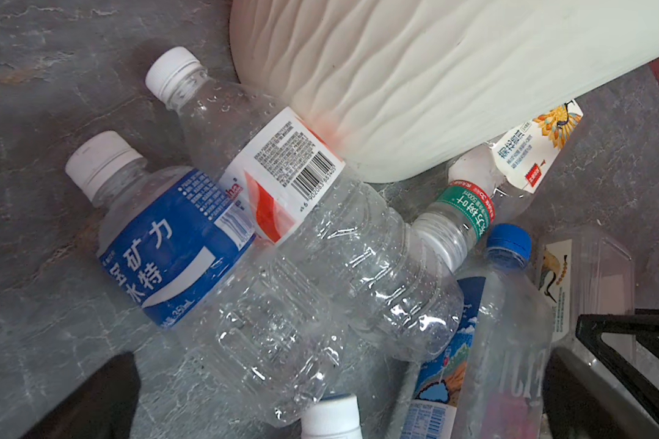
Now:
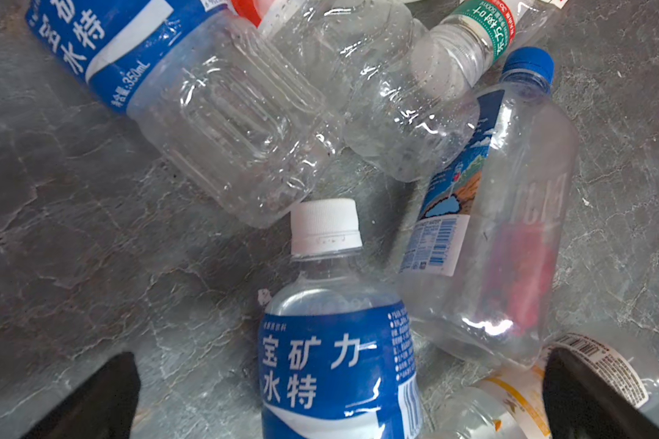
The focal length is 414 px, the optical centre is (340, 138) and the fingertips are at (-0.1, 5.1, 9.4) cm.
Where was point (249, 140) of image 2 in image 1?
[269, 359]
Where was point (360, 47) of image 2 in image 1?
[361, 260]
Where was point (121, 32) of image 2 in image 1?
[175, 279]
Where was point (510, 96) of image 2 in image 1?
[490, 283]
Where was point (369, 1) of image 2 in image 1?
[368, 218]
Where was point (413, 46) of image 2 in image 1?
[405, 254]
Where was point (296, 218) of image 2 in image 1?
[306, 420]
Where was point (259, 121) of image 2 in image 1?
[278, 341]
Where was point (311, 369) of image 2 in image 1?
out of view
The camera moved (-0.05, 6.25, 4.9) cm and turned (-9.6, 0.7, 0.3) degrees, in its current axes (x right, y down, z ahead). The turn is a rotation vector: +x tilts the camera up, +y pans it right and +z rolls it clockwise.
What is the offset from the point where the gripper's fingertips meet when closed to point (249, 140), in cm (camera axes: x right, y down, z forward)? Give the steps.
In image 1: (269, 359)
Lens distortion: small, but non-square pixels can throw off triangulation
Depth ≈ 15.7 cm
Right of the camera = (x - centre x) * depth / focal length = (249 - 340) * 15.7 / 414 = -3.5 cm
Down from the camera = (y - centre y) * depth / focal length = (140 - 138) * 15.7 / 414 = 0.1 cm
From the fingertips = (right, down, depth) - fingertips = (-3.5, 0.1, 15.7) - (-0.1, 5.1, 9.4) = (-3.4, -5.0, 6.3) cm
Between the fingers? no
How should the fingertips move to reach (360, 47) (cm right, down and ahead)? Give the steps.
In image 1: (361, 260)
Lens distortion: small, but non-square pixels can throw off triangulation
Depth ≈ 18.6 cm
Right of the camera ≈ 0.9 cm
Down from the camera ≈ -3.8 cm
From the fingertips = (right, down, depth) - fingertips = (0.9, -3.8, 18.6) - (-0.1, 5.1, 9.4) = (1.0, -8.9, 9.2) cm
Between the fingers? no
